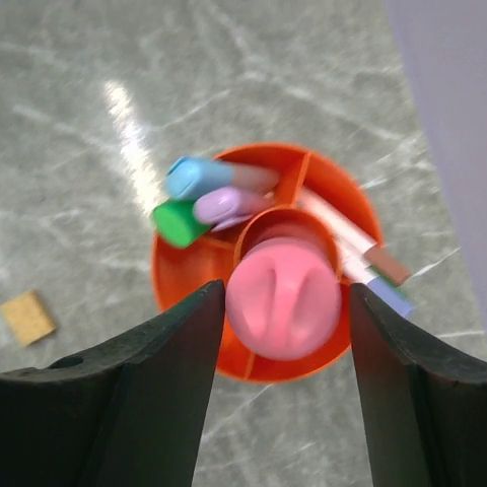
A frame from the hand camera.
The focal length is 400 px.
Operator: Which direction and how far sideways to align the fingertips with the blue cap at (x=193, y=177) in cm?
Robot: 4.8 left
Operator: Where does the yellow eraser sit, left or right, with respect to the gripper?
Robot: left
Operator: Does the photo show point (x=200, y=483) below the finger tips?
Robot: yes
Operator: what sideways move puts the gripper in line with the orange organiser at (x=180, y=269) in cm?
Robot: 7.6 left
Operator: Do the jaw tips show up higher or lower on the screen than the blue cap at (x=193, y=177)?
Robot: lower
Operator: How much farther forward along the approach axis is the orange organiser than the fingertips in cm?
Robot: 7.7
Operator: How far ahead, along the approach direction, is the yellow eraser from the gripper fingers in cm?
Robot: 4.7
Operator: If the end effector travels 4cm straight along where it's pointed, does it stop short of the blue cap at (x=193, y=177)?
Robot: yes
